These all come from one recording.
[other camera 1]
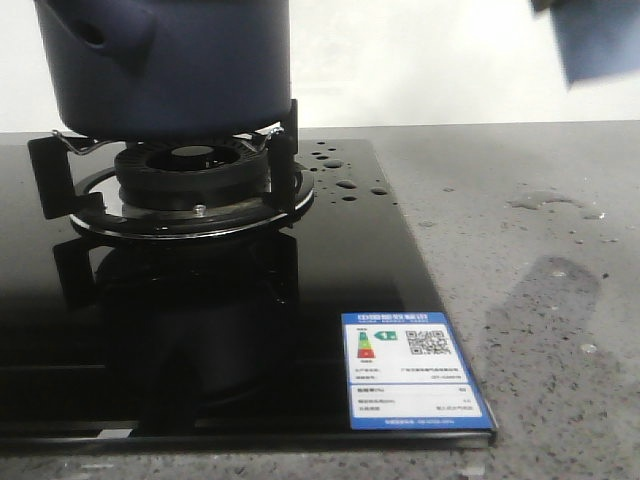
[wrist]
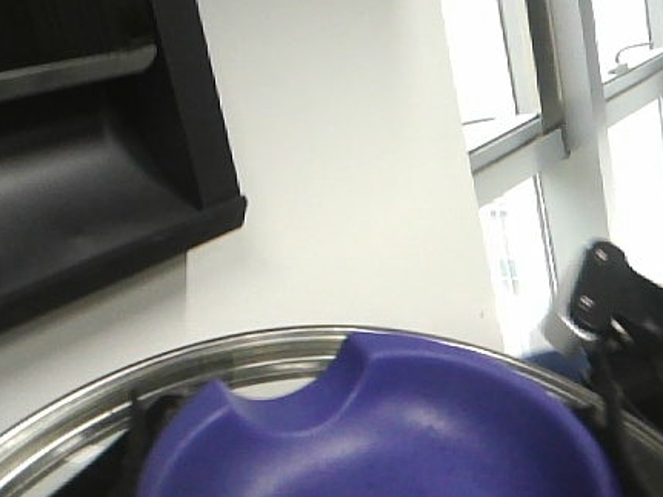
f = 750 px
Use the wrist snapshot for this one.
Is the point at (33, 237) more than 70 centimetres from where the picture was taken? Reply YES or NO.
NO

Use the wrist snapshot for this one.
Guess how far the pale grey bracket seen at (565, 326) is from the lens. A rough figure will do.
44 centimetres

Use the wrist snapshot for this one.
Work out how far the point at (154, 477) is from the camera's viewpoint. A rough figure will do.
8 centimetres

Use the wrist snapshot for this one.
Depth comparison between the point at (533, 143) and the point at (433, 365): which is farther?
the point at (533, 143)

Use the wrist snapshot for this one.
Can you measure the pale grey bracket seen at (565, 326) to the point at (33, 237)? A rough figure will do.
31 centimetres

